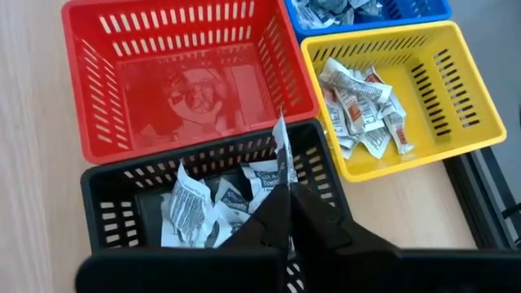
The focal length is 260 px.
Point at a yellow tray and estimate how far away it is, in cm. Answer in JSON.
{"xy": [418, 55], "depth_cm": 25.9}
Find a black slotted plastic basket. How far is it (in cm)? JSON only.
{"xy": [118, 183], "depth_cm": 17.2}
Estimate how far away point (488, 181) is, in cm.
24.2
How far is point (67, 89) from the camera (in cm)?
21.2
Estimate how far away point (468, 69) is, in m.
0.225
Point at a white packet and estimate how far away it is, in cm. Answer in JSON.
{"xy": [192, 215], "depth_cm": 16.3}
